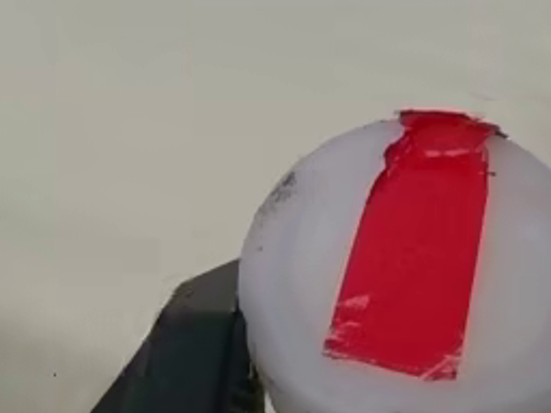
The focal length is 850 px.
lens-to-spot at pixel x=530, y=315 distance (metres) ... 0.07
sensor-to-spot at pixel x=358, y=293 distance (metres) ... 0.07
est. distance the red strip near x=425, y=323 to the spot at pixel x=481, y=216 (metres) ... 0.01
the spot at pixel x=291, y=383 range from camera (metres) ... 0.07
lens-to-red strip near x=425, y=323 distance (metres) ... 0.07
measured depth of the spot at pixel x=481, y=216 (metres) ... 0.07
